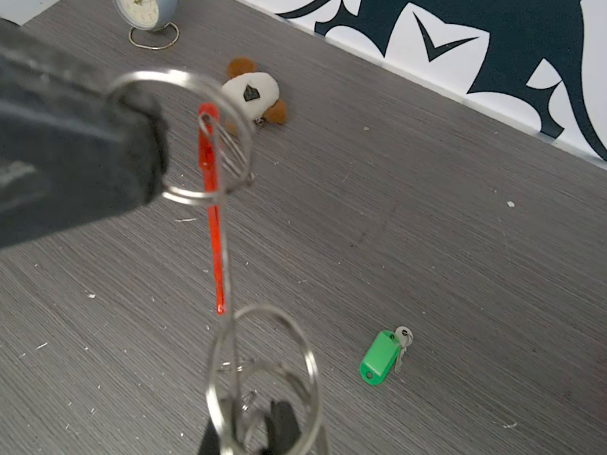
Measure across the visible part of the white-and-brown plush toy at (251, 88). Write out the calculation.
Physical span ≈ 10.5 cm
Edge pixels: (229, 64), (283, 122)
Span in pixels = √((283 − 229)² + (122 − 64)²) = 79 px
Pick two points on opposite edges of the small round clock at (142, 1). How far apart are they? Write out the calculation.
Physical span ≈ 9.1 cm
Edge pixels: (114, 2), (177, 1)
Span in pixels = √((177 − 114)² + (2 − 1)²) = 63 px
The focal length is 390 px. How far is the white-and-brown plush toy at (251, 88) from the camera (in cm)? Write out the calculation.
Distance = focal length × physical span ÷ span in pixels = 390 × 10.5 ÷ 79 = 51.8 cm
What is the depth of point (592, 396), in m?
0.33
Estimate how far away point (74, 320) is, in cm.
37.7
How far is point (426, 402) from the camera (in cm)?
33.4
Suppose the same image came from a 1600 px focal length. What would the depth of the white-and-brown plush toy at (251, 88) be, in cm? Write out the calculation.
Distance = focal length × physical span ÷ span in pixels = 1600 × 10.5 ÷ 79 = 212.7 cm
